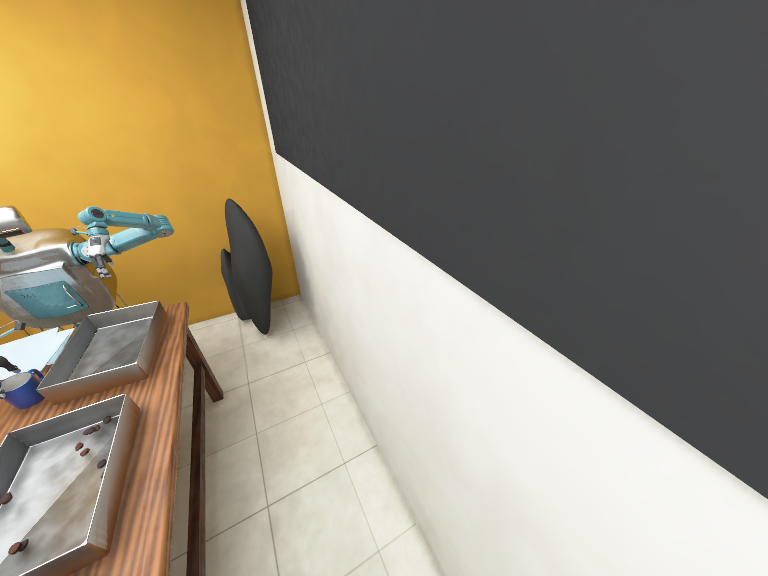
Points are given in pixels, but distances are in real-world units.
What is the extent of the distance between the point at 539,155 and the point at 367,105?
47.3cm

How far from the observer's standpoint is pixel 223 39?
1.637 m

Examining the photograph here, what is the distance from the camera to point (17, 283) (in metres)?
1.195

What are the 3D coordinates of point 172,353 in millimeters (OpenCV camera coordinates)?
(-908, 281, 1160)

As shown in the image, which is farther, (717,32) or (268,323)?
(268,323)

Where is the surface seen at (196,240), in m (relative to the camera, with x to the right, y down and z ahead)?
(-1.455, -0.369, 2.097)

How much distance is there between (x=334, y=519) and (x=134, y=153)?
2391 millimetres

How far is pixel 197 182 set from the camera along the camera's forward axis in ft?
6.301

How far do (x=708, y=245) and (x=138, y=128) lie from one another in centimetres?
245.9

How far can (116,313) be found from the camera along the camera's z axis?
127.0cm

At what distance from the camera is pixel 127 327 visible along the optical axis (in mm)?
1281

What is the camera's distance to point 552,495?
46.6cm

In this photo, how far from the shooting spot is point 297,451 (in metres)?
1.531

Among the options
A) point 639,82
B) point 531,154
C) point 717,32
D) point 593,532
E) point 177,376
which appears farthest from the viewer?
point 177,376

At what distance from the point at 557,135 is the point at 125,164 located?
237.6 cm

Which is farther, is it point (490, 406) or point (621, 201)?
point (490, 406)

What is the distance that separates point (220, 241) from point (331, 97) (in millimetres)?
1813

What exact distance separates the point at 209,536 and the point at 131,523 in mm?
768

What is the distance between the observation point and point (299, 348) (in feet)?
7.134

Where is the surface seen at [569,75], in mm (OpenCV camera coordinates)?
(190, -218, 277)

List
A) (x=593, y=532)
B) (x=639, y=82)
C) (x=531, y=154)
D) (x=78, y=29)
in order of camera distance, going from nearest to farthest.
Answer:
(x=639, y=82)
(x=531, y=154)
(x=593, y=532)
(x=78, y=29)

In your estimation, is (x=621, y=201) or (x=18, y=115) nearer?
(x=621, y=201)

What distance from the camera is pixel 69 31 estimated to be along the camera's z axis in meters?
1.368
